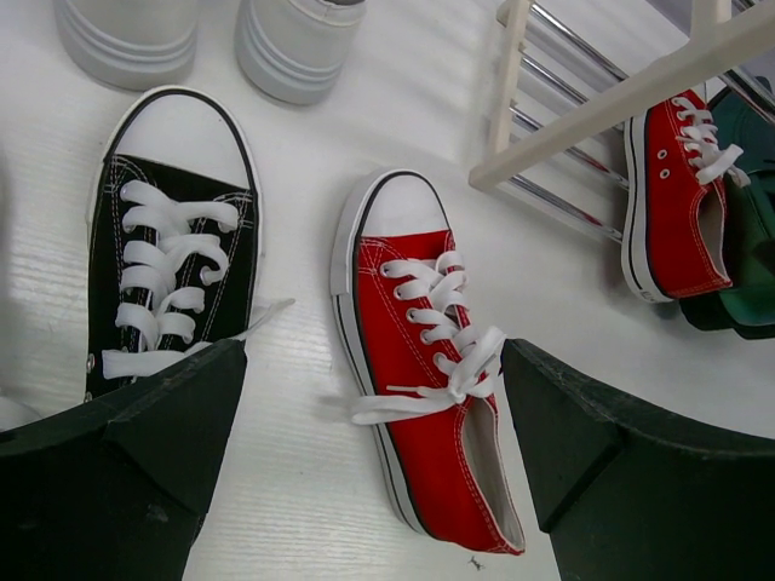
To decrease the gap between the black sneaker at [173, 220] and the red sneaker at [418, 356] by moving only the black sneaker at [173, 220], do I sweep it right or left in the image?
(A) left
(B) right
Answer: B
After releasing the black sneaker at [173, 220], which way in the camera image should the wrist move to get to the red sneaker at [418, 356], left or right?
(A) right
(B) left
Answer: A
